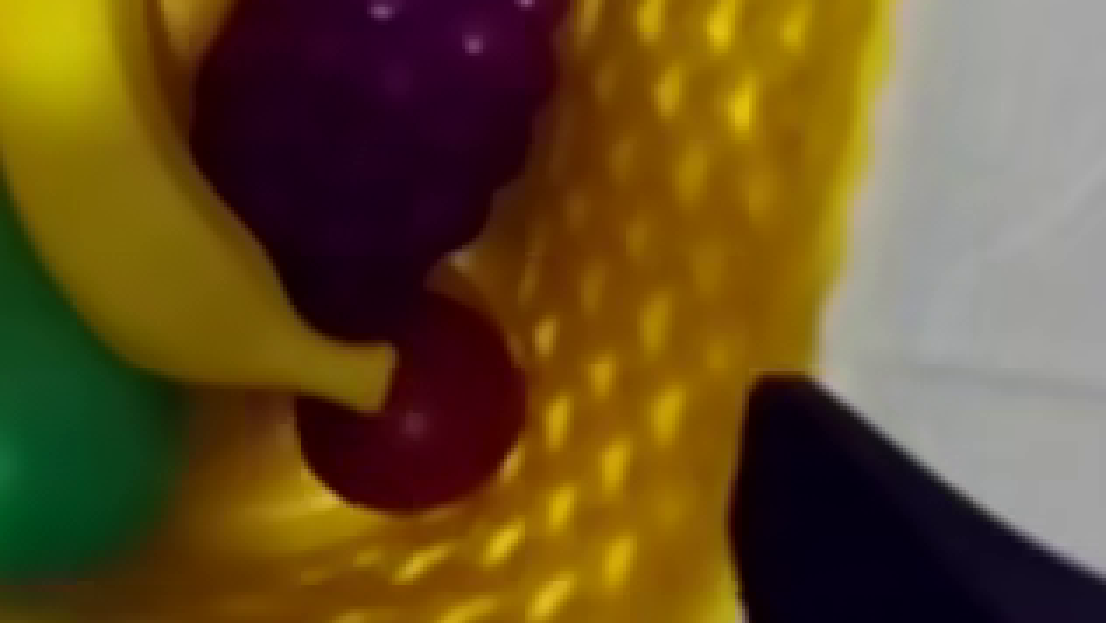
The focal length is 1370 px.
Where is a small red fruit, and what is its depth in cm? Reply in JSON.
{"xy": [411, 456], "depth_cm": 25.3}
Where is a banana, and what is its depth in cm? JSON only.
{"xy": [148, 250], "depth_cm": 23.2}
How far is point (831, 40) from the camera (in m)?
0.210
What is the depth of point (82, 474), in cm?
23.4
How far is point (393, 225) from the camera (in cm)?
24.9
